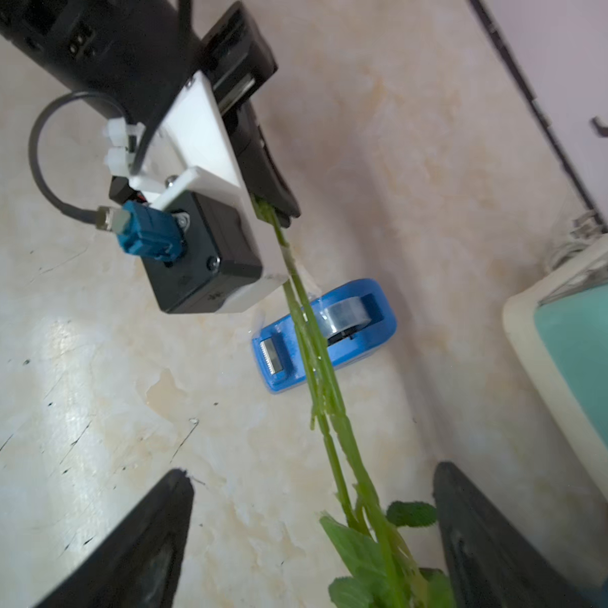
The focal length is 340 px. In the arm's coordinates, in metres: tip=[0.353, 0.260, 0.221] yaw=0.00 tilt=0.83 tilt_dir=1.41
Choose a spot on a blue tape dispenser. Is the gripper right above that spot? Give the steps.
Blue tape dispenser: pixel (355, 315)
Where the gripper would land: (271, 446)
Gap right in the image: about 0.056 m
Gap up in the image: about 0.091 m
Image right, in the arm's axes = (cos(yaw), sin(yaw)) = (cos(0.00), sin(0.00)) = (1.000, 0.000)
Image up, in the arm's axes = (-sin(yaw), cos(yaw)) = (0.000, 1.000)
Move = gap right * image right + gap up * image up = 0.056 * (1.000, 0.000) + 0.091 * (0.000, 1.000) = (0.056, 0.091) m
Goal = tip + move = (0.353, 0.260) + (0.056, 0.091) = (0.409, 0.351) m
Length of the move = sqrt(0.056^2 + 0.091^2) = 0.107 m
Lined up (within 0.02 m)? 0.107 >= 0.02, so no
